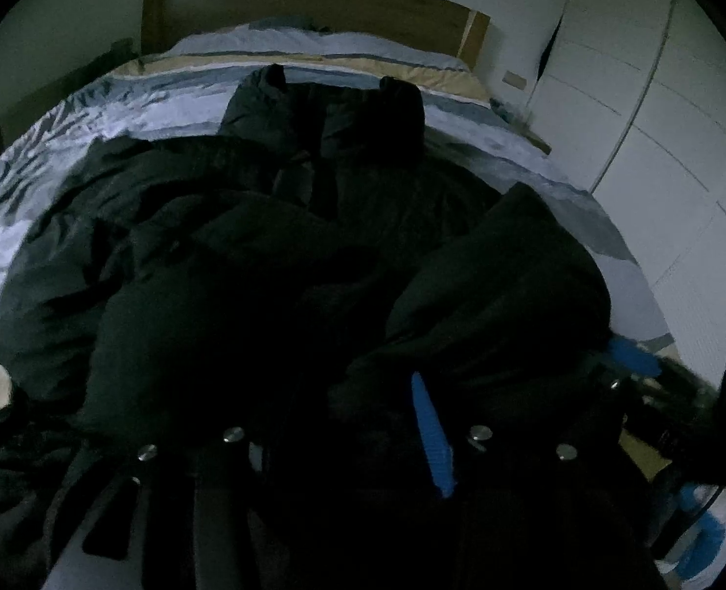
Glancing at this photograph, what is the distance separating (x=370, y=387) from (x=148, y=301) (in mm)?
95

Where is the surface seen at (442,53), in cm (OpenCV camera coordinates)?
(42.5, -127.8, 117.3)

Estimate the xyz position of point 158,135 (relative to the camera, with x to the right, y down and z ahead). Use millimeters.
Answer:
(-340, -268, 363)

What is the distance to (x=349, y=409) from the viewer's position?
4.27 inches

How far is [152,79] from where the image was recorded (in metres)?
0.627

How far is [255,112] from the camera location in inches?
12.27

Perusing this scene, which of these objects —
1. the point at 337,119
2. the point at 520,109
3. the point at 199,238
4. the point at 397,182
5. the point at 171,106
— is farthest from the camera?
the point at 520,109

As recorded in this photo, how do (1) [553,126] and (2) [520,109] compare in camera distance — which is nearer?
(1) [553,126]

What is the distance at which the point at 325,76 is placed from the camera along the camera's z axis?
2.446 ft

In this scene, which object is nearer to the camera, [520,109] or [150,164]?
[150,164]

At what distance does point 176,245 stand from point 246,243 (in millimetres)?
34

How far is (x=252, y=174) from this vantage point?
249mm

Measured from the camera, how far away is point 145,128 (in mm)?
377

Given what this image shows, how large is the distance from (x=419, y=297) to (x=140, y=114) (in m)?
0.692

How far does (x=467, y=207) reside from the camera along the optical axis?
0.921ft

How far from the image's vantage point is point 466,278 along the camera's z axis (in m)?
0.134

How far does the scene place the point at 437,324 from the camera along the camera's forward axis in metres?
0.129

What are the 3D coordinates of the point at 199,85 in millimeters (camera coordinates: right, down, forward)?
(-430, -559, 566)

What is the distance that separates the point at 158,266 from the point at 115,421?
0.068 meters

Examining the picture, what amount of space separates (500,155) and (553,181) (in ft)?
0.480

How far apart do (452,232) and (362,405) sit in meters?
0.194

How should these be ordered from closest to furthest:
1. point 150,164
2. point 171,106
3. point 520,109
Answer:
point 150,164 < point 171,106 < point 520,109

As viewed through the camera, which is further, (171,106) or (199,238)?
(171,106)
